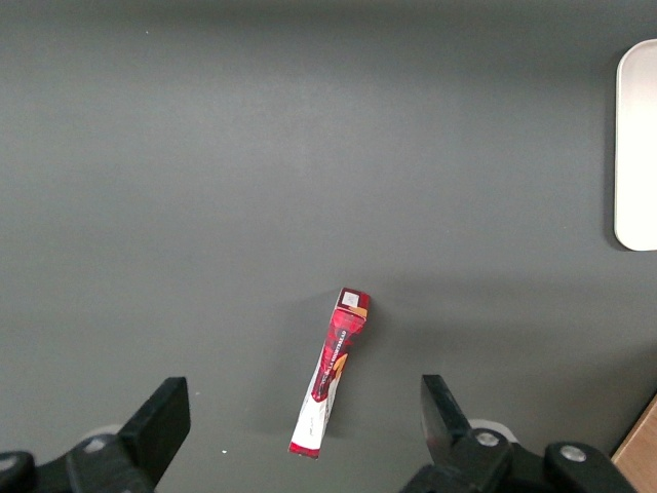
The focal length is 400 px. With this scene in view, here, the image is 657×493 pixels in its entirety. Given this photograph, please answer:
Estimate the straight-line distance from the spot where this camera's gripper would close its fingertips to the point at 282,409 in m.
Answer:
0.506

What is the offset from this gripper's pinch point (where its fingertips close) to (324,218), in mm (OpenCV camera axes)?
(3, -100, 407)

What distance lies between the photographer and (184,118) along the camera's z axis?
0.564 metres

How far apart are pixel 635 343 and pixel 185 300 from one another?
662 millimetres

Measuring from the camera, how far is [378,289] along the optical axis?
581 mm

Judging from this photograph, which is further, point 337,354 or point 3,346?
point 3,346

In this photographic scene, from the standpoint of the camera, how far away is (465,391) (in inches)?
23.46

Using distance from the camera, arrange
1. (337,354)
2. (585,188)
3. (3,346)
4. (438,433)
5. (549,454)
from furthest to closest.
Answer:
(3,346), (585,188), (337,354), (438,433), (549,454)

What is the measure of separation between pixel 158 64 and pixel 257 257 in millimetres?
303

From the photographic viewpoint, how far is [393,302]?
1.910ft

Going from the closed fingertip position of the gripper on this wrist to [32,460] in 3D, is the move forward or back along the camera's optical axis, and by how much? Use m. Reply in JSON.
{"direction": "back", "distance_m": 0.061}

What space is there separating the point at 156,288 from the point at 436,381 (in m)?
0.560

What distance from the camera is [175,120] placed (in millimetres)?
565

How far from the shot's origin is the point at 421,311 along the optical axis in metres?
0.581

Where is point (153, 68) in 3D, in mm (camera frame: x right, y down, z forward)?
(-250, -258, 555)

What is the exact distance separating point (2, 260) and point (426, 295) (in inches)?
25.89

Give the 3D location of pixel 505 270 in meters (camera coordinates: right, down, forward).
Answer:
(0.246, 0.027, 0.562)

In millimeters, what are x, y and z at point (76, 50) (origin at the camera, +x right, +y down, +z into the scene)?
(-361, -284, 560)

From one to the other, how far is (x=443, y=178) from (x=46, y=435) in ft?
2.520

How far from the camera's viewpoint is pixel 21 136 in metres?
0.587

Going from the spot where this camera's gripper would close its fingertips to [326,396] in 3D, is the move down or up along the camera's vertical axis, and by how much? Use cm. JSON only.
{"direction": "down", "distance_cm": 13.1}

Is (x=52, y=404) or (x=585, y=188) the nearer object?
(x=585, y=188)

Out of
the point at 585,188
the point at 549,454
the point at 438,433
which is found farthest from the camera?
the point at 585,188

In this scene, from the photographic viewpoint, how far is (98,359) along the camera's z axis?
0.638 meters

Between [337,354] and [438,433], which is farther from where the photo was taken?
[337,354]

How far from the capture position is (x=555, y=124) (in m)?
0.525

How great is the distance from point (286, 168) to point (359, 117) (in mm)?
123
